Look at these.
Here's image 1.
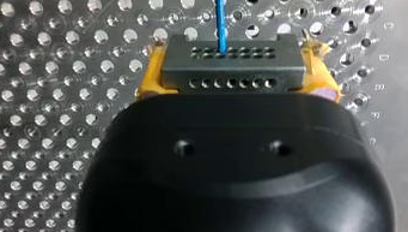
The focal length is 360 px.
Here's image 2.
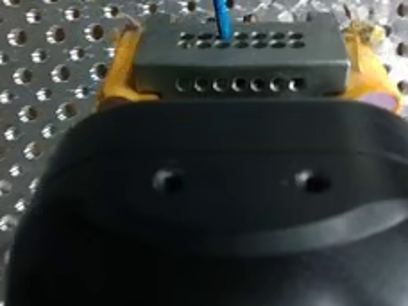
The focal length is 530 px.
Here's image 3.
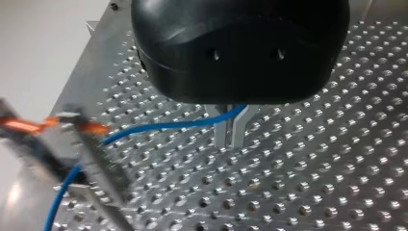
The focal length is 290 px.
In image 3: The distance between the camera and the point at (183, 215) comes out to 24 cm.
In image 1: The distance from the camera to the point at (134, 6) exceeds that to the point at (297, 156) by 16 cm.
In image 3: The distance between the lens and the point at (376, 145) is 26 cm.
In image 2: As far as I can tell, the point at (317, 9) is 28 cm from the camera.
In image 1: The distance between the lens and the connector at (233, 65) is 12 cm.
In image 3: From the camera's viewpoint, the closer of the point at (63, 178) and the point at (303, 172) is the point at (63, 178).
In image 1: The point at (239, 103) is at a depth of 9 cm.
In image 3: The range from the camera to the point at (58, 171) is 12 cm.
